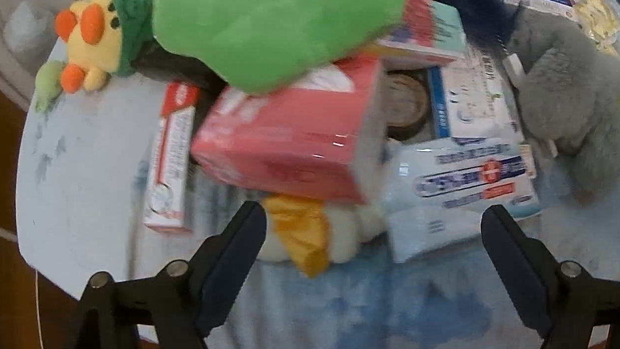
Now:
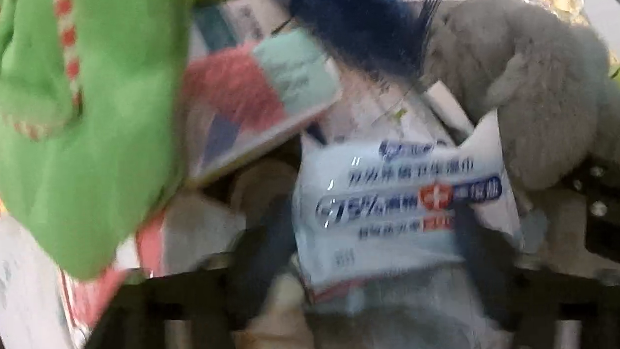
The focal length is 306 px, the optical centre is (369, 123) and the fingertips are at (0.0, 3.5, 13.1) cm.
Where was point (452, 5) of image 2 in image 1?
[532, 12]
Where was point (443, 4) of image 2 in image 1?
[526, 10]
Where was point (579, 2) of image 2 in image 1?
[612, 38]
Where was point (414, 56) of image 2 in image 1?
[504, 38]
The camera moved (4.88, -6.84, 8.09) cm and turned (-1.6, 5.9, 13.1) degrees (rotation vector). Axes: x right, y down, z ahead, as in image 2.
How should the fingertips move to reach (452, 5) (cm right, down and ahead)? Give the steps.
In image 1: (532, 12)
Lens distortion: too large to triangulate
Depth ≈ 17.8 cm
Right of the camera ≈ 5.3 cm
Down from the camera ≈ -7.5 cm
Offset = (right, down, depth) − fingertips = (5.3, -7.5, 17.8) − (0.0, 3.5, 13.1) = (5.3, -11.0, 4.7) cm
If I closed now, would that point be between the fingertips? no
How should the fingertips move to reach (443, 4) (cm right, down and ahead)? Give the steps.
In image 1: (526, 10)
Lens distortion: too large to triangulate
Depth ≈ 17.7 cm
Right of the camera ≈ 4.6 cm
Down from the camera ≈ -7.5 cm
Offset = (right, down, depth) − fingertips = (4.6, -7.5, 17.7) − (0.0, 3.5, 13.1) = (4.6, -11.0, 4.6) cm
If I closed now, would that point be between the fingertips? no
